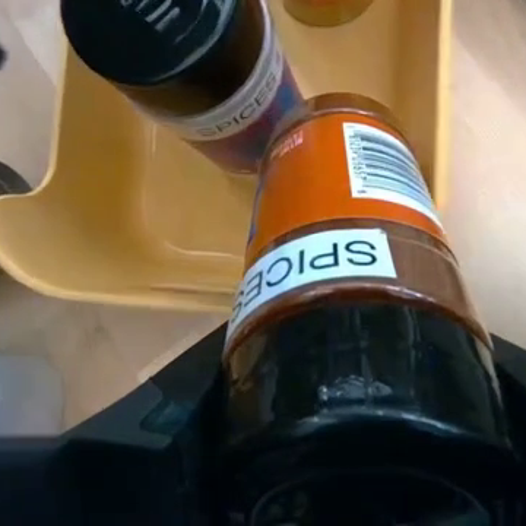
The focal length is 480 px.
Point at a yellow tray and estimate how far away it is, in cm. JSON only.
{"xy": [123, 235], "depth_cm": 21.9}
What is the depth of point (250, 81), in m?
0.131
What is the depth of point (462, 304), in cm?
7.5
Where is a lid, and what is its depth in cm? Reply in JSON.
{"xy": [139, 38], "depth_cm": 11.3}
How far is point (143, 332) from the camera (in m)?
0.228
